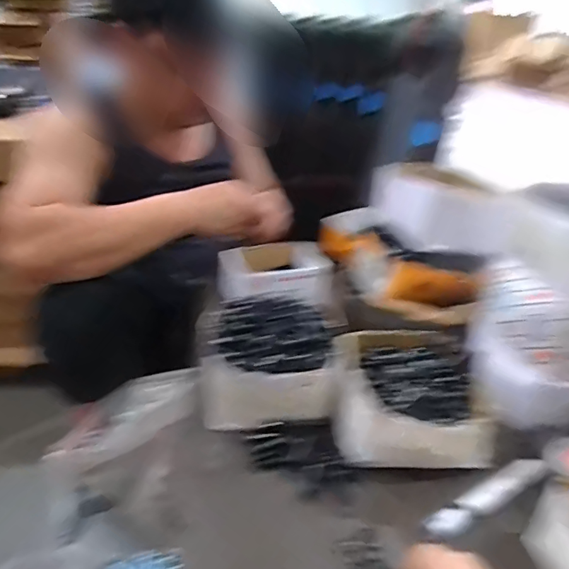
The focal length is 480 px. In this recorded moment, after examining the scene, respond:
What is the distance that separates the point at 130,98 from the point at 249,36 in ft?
3.152

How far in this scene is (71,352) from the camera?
1.402 meters

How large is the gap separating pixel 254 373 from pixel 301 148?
1351 mm

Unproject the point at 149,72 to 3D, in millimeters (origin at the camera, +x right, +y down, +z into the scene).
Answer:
(-270, -425, 952)

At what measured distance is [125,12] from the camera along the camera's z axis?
819 millimetres

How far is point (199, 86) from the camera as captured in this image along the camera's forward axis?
3.695 ft

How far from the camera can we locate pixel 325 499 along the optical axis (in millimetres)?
434

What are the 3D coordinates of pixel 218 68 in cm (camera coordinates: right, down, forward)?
(-16.6, -54.4, 119.6)

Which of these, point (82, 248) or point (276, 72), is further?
point (276, 72)

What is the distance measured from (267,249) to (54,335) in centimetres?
90.1

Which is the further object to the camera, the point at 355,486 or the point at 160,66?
the point at 160,66

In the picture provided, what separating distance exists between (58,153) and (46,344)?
653mm

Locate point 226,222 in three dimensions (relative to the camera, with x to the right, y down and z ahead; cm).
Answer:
(-10.6, -11.3, 86.3)

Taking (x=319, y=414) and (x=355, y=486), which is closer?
(x=355, y=486)

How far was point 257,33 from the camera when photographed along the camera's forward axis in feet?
5.693

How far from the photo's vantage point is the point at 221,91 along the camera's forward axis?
1.248 m

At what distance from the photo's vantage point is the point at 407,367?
0.524 metres

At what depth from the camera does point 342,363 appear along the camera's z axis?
507 millimetres

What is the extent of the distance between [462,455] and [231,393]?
23.4 centimetres

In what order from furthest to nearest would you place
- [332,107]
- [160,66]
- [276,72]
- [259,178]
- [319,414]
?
1. [276,72]
2. [332,107]
3. [259,178]
4. [160,66]
5. [319,414]

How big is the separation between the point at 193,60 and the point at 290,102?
0.978 m

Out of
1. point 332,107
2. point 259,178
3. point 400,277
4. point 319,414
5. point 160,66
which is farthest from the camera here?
point 332,107

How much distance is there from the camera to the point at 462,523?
0.410 m
